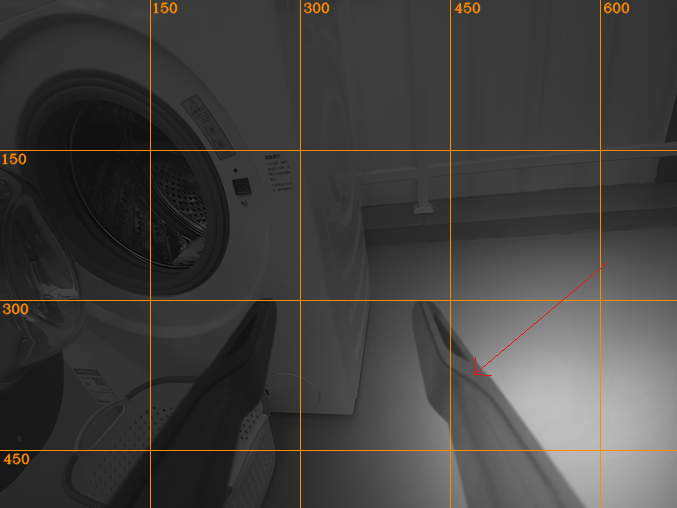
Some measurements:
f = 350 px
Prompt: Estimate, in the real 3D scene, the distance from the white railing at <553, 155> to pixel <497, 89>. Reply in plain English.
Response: It comes to 30.6 centimetres.

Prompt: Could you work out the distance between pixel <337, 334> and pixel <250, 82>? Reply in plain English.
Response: About 37.0 centimetres.

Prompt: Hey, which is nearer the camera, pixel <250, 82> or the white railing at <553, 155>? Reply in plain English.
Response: Pixel <250, 82>.

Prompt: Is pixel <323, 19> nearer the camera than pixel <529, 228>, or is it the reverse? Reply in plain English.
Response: Pixel <323, 19>.

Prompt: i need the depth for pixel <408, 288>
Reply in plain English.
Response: It's roughly 106.0 centimetres from the lens.

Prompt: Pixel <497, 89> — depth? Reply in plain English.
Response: About 124.9 centimetres.

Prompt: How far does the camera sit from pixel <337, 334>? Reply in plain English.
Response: It's about 55.2 centimetres away.

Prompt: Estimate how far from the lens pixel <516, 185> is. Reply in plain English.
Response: Its depth is about 144.2 centimetres.

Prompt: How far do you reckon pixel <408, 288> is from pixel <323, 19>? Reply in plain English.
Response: Somewhere around 72.2 centimetres.

